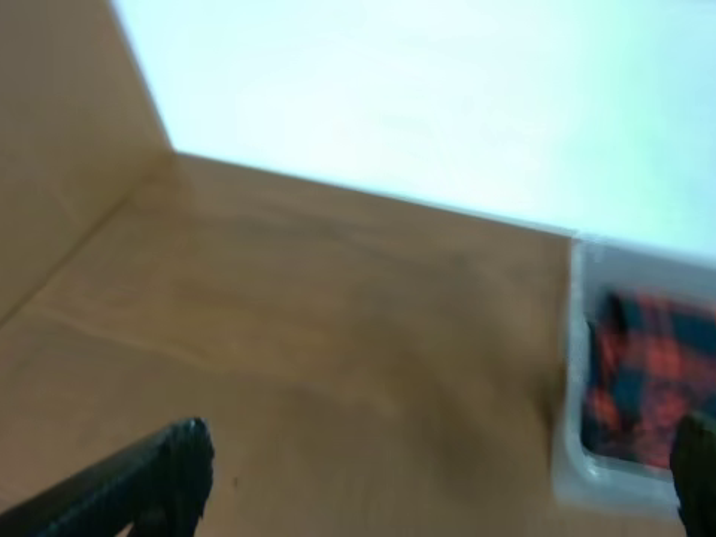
<question>Align with the dark cloth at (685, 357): left or right? Return JSON.</question>
<answer>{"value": "right"}</answer>
<question>How much further along its pointing direction must the tool tip go to reach the level of the dark cloth (cm)? No need to be exact. Return JSON.</question>
<answer>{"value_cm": 27}</answer>
